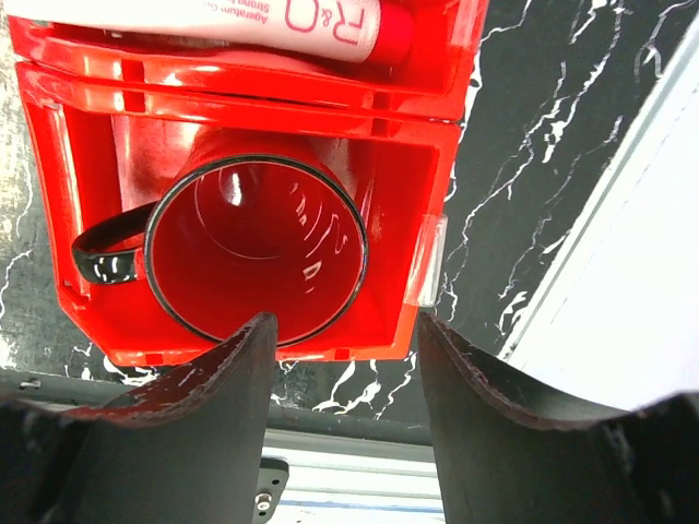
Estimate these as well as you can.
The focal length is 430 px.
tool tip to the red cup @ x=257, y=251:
120 millimeters
